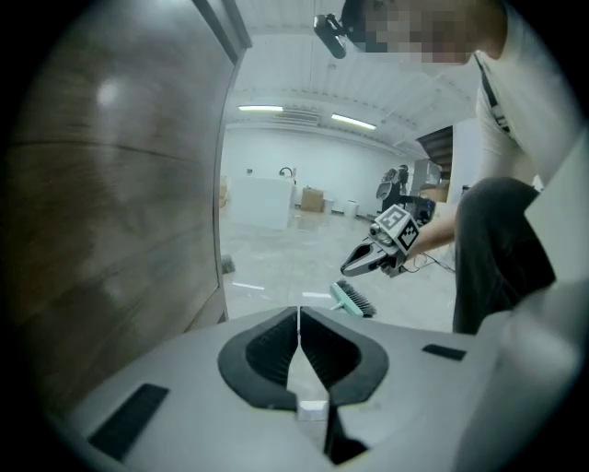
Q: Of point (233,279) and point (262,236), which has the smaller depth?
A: Point (233,279) sits closer.
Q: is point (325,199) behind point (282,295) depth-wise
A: Yes.
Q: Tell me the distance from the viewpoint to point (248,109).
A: Its depth is about 291 cm.
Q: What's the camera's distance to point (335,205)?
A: That's 455 cm.
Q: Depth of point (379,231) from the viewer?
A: It's roughly 30 cm from the lens.
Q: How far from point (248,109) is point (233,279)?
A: Approximately 443 cm.
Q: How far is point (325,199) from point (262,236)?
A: roughly 330 cm
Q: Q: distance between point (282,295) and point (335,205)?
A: roughly 441 cm
